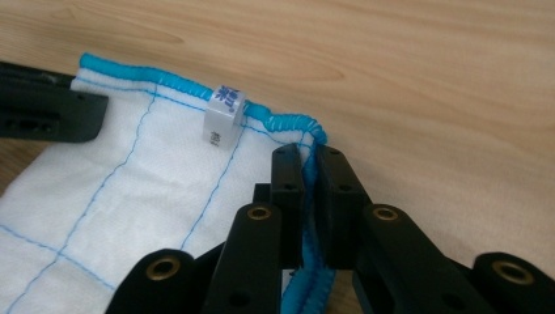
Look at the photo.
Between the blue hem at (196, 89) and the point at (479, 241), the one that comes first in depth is the point at (479, 241).
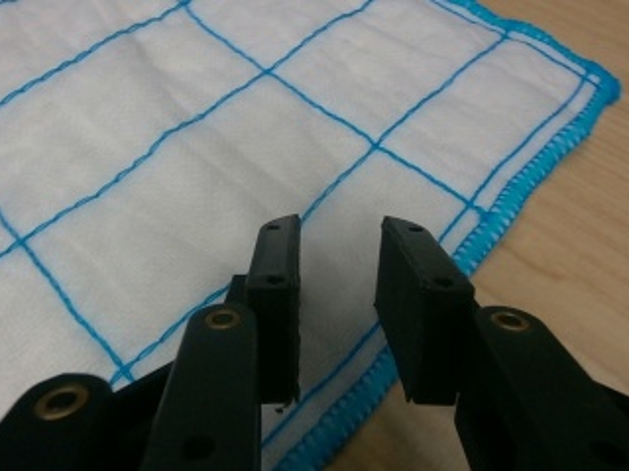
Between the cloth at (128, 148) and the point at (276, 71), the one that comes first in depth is the cloth at (128, 148).
